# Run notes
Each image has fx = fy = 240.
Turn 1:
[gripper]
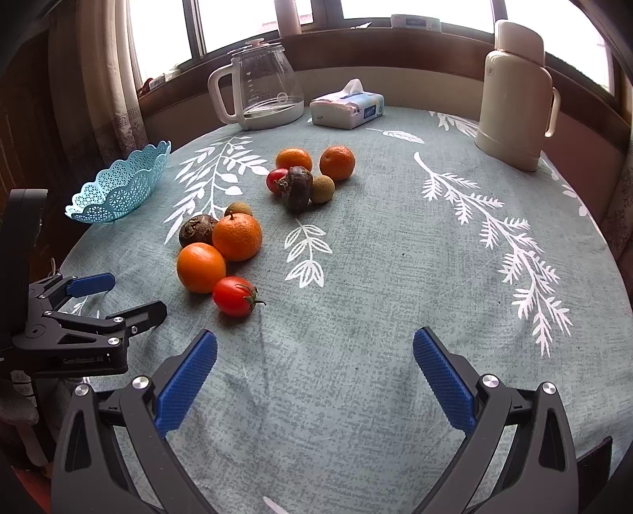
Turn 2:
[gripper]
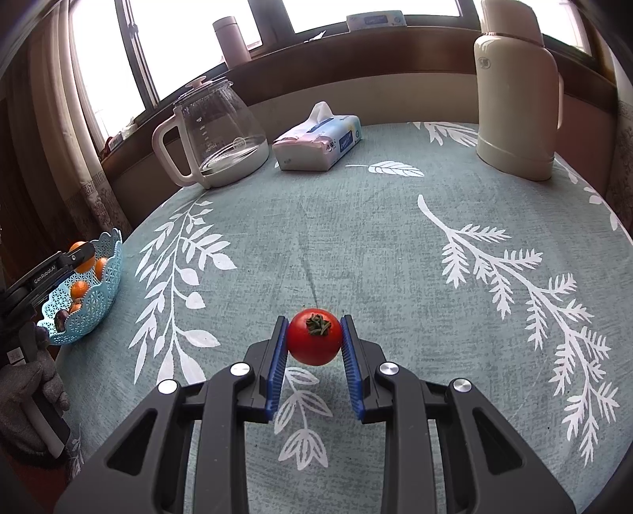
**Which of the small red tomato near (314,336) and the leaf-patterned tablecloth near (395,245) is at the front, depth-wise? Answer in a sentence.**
Of the small red tomato near (314,336) and the leaf-patterned tablecloth near (395,245), the lower depth value goes to the small red tomato.

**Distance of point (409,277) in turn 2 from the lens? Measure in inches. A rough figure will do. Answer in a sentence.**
The range from the camera to point (409,277) in turn 2 is 6 inches.

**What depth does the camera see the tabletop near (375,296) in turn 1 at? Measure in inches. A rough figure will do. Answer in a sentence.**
The camera's distance to the tabletop near (375,296) in turn 1 comes out to 6 inches.

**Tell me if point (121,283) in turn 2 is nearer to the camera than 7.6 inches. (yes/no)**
No

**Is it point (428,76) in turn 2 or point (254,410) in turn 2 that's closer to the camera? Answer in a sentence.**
Comparing how far point (428,76) in turn 2 and point (254,410) in turn 2 are from the camera, the nearer is point (254,410) in turn 2.

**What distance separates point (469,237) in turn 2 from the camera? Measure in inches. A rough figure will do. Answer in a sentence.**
Point (469,237) in turn 2 is at a depth of 7 inches.

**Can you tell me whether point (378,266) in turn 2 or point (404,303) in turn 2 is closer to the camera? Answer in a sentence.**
From the camera's viewpoint, the closer of point (378,266) in turn 2 and point (404,303) in turn 2 is point (404,303) in turn 2.

